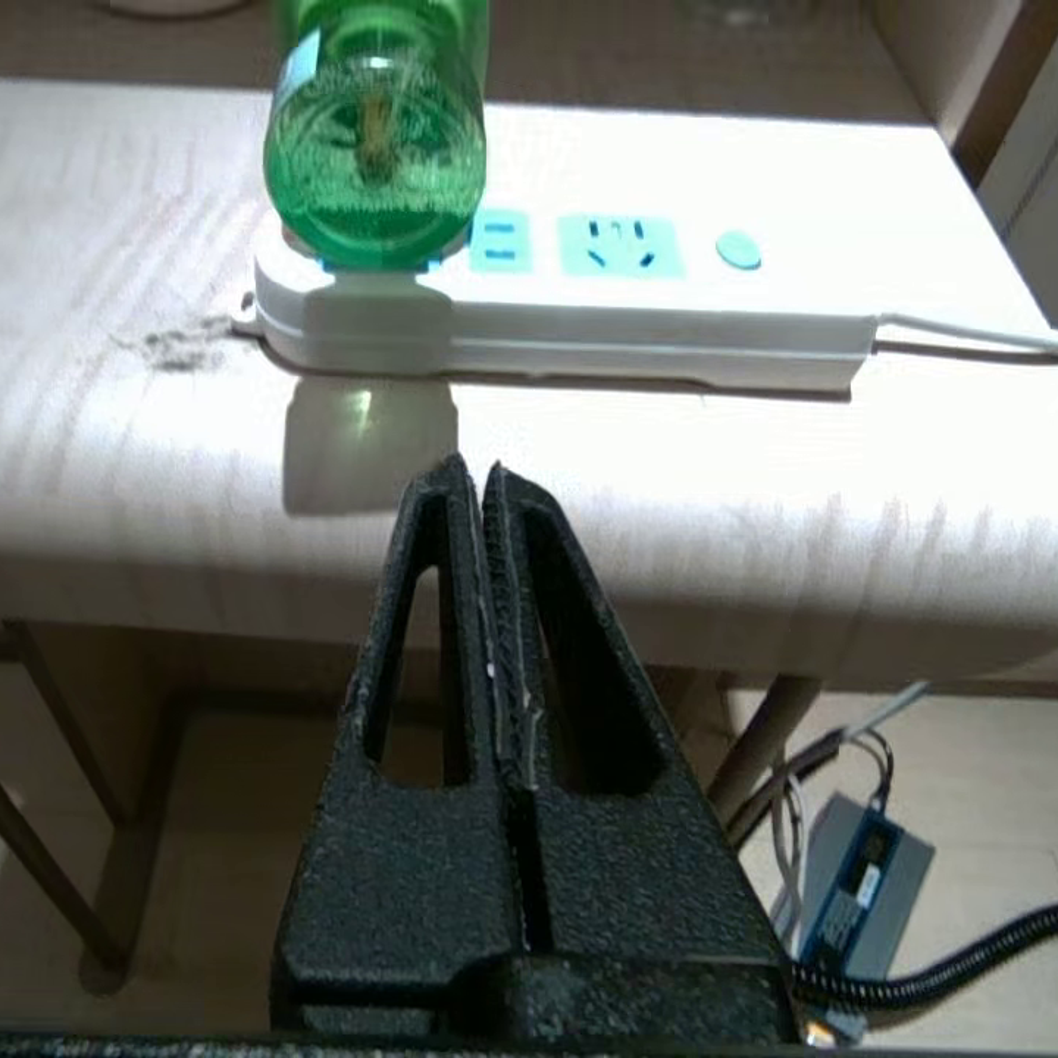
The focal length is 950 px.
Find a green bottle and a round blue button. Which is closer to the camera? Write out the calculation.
Green bottle: pixel (375, 119), depth ~ 17.6 cm
Round blue button: pixel (735, 244), depth ~ 27.0 cm
Compare the depths: 17.6 < 27.0
Closer: green bottle
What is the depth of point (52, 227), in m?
0.330
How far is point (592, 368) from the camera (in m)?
0.277
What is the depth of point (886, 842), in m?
1.093
